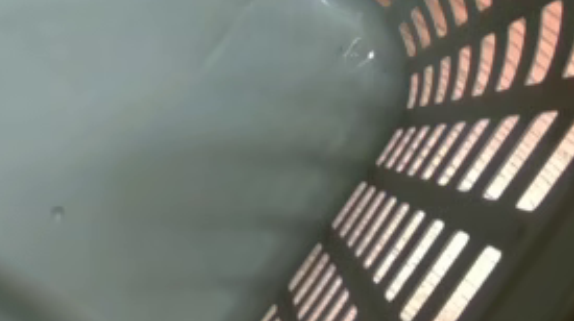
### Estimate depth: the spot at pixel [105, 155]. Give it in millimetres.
The spot at pixel [105, 155] sits about 351 mm away.

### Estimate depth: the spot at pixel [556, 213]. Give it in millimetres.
The spot at pixel [556, 213] sits about 116 mm away.

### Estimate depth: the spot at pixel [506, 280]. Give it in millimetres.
The spot at pixel [506, 280] sits about 117 mm away.

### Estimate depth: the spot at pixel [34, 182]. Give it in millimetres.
The spot at pixel [34, 182] sits about 351 mm away.

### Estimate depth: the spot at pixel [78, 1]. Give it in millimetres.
The spot at pixel [78, 1] sits about 352 mm away.

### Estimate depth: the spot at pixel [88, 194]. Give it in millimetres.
The spot at pixel [88, 194] sits about 350 mm away.

